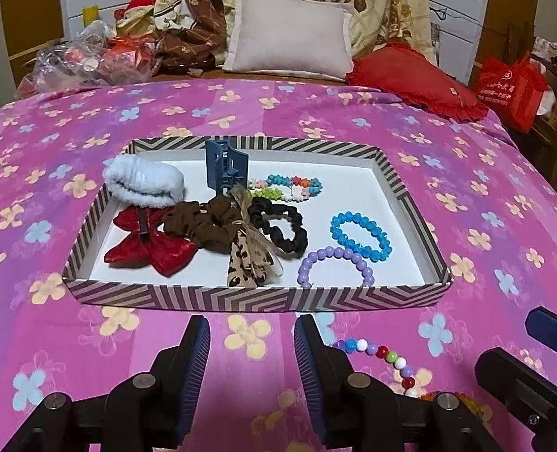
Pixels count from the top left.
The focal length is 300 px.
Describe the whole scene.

A shallow box with a striped rim sits on a purple-pink floral cloth, holding hair accessories and beaded bracelets. Another beaded string lies outside it near the black gripper fingers. Cushions, fabric and bags can be seen in the background.

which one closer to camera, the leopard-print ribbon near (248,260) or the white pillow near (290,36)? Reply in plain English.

For the leopard-print ribbon near (248,260) versus the white pillow near (290,36), closer to the camera is the leopard-print ribbon.

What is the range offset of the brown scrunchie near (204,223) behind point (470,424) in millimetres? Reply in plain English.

Along the optical axis, the brown scrunchie near (204,223) is offset behind point (470,424) by 214 millimeters.

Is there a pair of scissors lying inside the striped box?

No, there are no scissors in the box.

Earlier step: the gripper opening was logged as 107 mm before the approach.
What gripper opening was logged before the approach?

The logged gripper opening was 107 mm.

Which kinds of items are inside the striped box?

Beaded bracelets, scrunchies, a red bow, a dark blue hair clip

